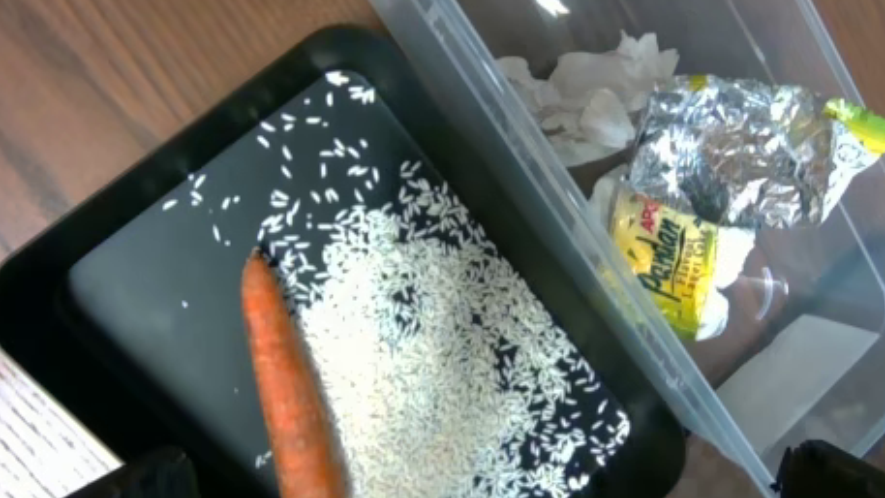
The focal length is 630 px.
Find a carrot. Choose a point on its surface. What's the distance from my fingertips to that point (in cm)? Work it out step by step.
Where the fingertips would meet: at (478, 478), depth ≈ 9.5 cm
Carrot: at (293, 407), depth ≈ 27.2 cm
Forward = object depth − fingertip depth = 27.2 − 9.5 = 17.7 cm
Right of the fingertips ≈ -8.2 cm
Down from the fingertips ≈ 3.2 cm
Straight-line distance = √(forward² + right² + down²) = √(17.7² + (-8.2)² + 3.2²) = 19.8 cm
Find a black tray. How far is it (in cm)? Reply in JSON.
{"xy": [134, 402], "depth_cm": 27.3}
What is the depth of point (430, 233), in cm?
30.7
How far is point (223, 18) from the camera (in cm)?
27.8
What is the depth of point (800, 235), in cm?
33.7
